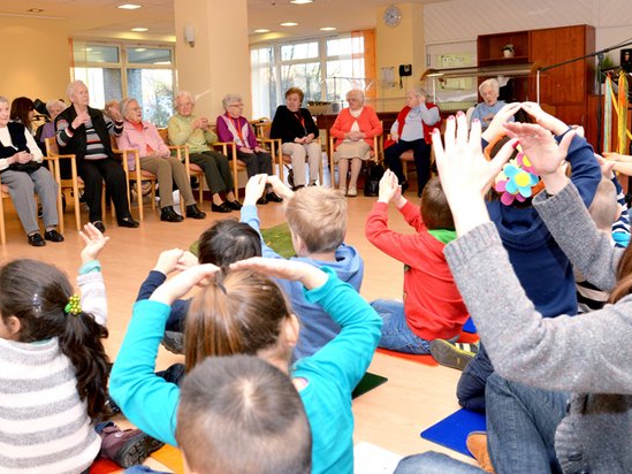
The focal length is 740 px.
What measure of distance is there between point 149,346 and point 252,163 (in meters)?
6.32

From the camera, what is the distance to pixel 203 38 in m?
7.77

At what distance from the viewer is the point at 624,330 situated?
99 cm

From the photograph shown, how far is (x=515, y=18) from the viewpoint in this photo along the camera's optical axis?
10.2 meters

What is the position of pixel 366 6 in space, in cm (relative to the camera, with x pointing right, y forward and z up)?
(75, 1093, 340)

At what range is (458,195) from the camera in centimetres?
107

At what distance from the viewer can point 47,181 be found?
5892 millimetres

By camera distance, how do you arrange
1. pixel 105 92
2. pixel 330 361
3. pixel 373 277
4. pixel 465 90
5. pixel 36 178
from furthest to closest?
pixel 105 92 > pixel 465 90 > pixel 36 178 > pixel 373 277 > pixel 330 361

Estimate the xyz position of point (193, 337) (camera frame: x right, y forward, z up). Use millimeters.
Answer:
(-216, 1310, -178)

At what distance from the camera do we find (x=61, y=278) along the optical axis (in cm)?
194

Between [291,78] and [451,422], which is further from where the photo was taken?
[291,78]

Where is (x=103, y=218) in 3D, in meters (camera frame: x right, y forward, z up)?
(-1.90, 6.61, 0.17)

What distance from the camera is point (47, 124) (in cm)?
692

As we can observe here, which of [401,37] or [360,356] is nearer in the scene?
[360,356]

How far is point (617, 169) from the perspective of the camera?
9.45 ft

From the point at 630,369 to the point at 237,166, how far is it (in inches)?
267

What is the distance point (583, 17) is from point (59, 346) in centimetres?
928

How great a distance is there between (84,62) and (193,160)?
801 cm

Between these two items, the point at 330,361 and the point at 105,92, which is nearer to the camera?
the point at 330,361

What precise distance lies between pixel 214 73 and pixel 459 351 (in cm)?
571

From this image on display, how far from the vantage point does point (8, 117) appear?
591 cm

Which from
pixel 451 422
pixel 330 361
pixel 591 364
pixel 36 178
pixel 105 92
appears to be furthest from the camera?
pixel 105 92

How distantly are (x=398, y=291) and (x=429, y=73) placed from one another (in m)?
6.90
